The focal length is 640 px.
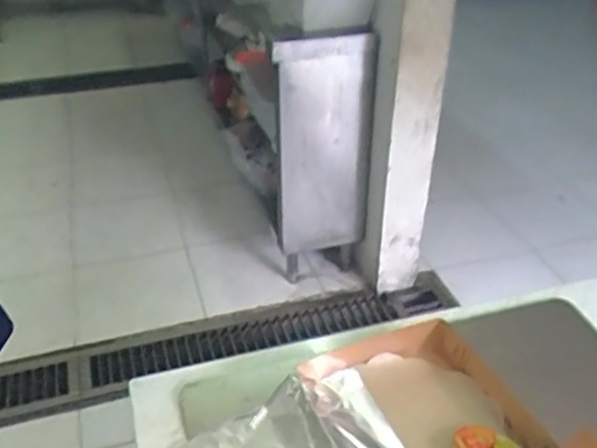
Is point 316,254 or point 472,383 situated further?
point 316,254

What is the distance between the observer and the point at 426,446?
2.539 feet

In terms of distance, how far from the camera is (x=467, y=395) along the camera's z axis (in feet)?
2.689

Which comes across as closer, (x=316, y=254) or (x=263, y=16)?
(x=263, y=16)

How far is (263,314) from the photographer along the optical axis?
2.034 metres

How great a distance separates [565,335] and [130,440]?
1.249 m

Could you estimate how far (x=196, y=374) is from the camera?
0.854 m

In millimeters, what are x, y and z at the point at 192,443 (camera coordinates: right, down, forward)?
(-127, 263, 765)

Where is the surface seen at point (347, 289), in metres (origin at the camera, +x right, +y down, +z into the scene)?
(0.167, 0.224, 2.204)

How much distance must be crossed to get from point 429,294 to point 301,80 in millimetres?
896

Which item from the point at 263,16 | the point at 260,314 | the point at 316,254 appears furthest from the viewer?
the point at 316,254

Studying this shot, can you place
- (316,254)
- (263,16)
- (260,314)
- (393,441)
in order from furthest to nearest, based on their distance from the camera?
(316,254)
(260,314)
(263,16)
(393,441)

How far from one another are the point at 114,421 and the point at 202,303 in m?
0.480

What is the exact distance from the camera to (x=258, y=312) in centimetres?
204.4

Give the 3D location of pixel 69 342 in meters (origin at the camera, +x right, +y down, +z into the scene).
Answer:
(-0.719, 0.370, 2.004)

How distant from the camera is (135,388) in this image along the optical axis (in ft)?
2.806

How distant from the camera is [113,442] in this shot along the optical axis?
171.8 cm

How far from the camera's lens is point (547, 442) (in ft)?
2.400

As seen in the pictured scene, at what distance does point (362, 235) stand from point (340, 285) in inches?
8.61

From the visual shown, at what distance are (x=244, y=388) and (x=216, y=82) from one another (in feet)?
6.455

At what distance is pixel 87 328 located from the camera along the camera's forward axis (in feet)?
6.822

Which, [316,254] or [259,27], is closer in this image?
[259,27]

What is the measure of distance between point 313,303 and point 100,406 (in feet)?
2.422
